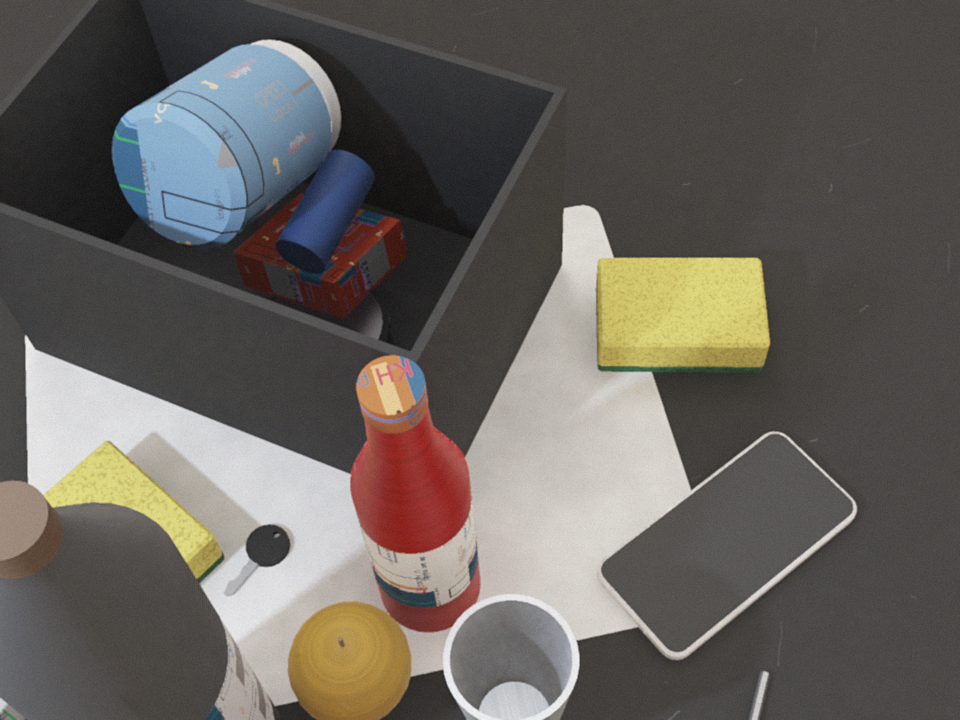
So how far is the phone at pixel (725, 544) from the cylinder at pixel (325, 211)?
0.309 m
Depth estimate for the box at pixel (343, 273), please.
0.764 m
What's the depth of the cylinder at pixel (325, 211) in this frame?
0.751 m
Is it the case that the spot at (21, 711) lies farther from the camera than the sponge at pixel (681, 315)? Write 1 for yes and 0 for no.
0
